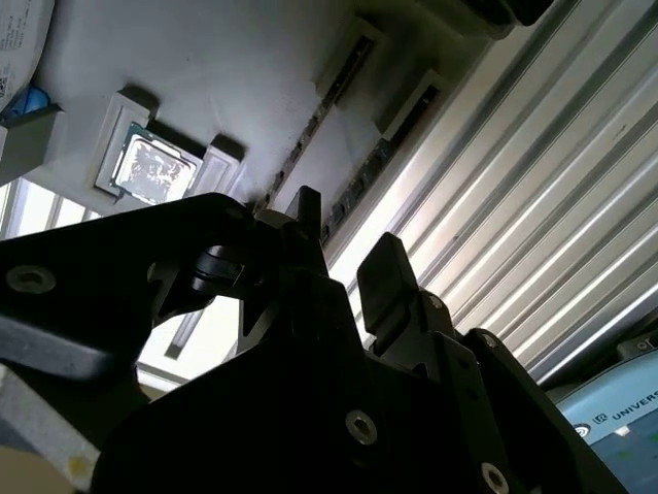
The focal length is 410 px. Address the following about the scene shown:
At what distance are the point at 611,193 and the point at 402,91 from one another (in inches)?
5.58

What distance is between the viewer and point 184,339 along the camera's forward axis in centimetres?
28.6

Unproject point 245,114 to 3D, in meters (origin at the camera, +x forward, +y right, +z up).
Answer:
(0.201, -0.041, 0.065)

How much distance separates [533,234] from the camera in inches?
9.82

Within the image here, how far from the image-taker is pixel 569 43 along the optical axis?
19.5 centimetres

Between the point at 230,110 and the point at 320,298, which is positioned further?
the point at 230,110

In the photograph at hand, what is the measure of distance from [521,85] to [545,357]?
0.204 meters

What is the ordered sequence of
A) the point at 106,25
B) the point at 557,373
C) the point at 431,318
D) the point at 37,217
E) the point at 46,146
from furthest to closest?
the point at 557,373
the point at 37,217
the point at 46,146
the point at 106,25
the point at 431,318

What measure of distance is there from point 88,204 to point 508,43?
0.233 m

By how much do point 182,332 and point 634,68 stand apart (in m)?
0.306

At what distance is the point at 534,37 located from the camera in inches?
7.62

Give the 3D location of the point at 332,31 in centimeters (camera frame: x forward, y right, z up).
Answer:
(18.4, 0.1, 9.8)

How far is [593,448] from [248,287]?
1.090 ft

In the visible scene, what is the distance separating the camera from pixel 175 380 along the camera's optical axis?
309mm

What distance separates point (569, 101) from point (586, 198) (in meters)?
0.061

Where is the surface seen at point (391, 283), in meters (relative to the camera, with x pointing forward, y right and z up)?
(0.129, 0.020, -0.011)

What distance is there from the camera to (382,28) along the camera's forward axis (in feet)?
0.604

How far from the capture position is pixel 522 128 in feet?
0.708

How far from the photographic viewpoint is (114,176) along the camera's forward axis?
20.4 cm

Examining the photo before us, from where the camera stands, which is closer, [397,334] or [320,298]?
[320,298]

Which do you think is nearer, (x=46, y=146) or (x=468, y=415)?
(x=468, y=415)

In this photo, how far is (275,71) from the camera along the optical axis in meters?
0.192

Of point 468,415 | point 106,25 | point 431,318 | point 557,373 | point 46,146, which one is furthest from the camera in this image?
point 557,373
